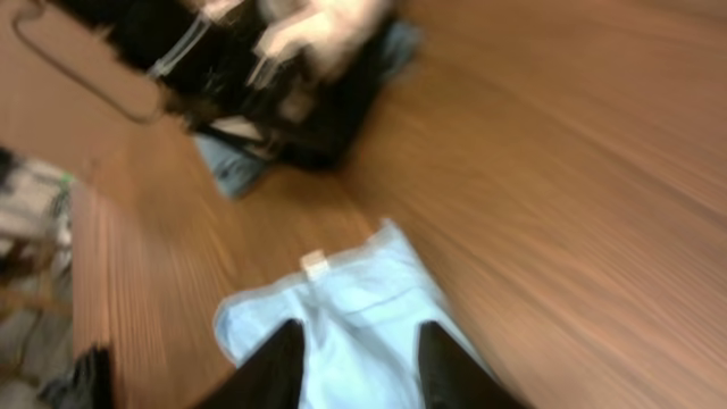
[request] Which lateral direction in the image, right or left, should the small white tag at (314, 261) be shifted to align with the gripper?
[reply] Right
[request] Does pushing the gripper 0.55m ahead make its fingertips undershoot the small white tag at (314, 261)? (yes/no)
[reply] No
